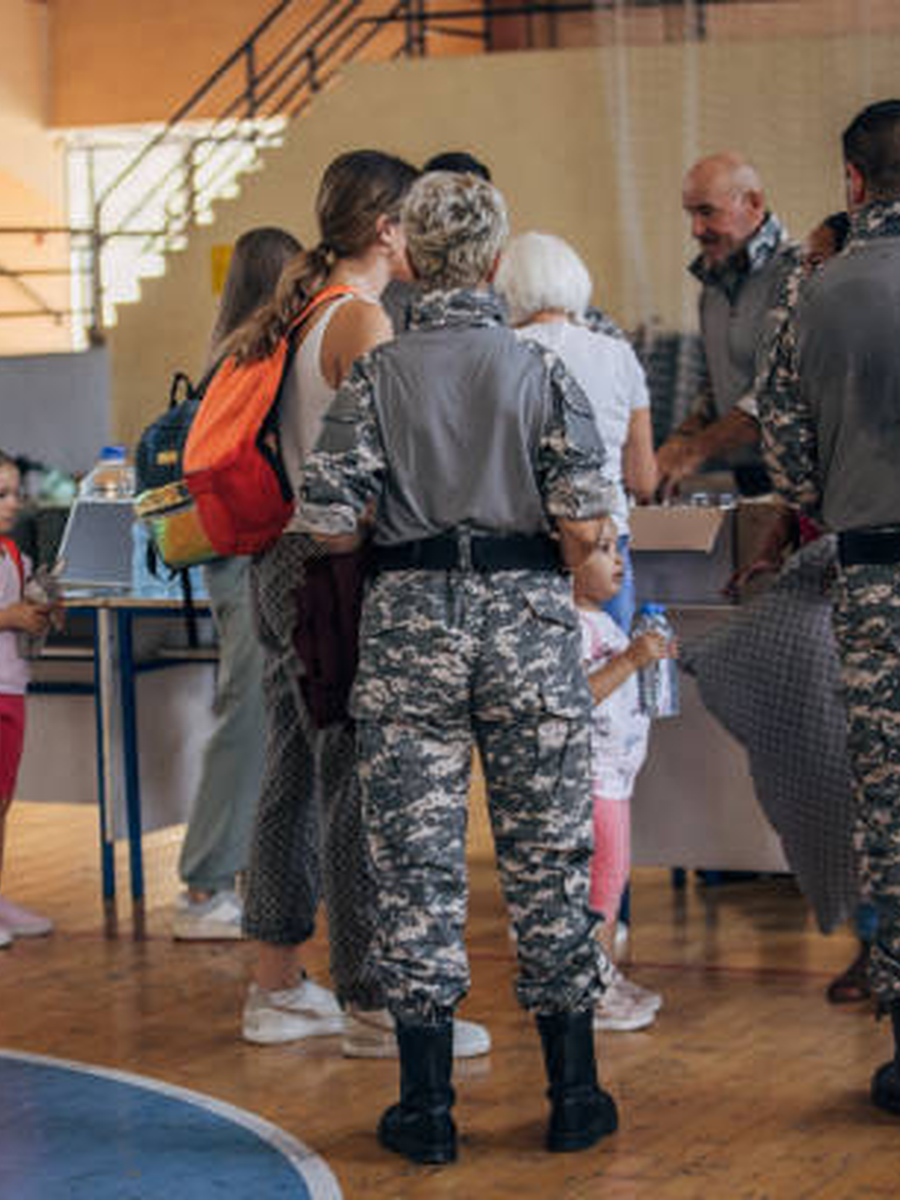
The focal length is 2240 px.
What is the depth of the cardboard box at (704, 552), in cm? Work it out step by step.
Opposite edges: (632, 527), (774, 527)
Physical span ≈ 32.0 cm
Span in pixels = 774 − 632 = 142 px
Distance from the camera = focal length × physical span / span in pixels = 2240 × 32.0 / 142 = 504.8 cm
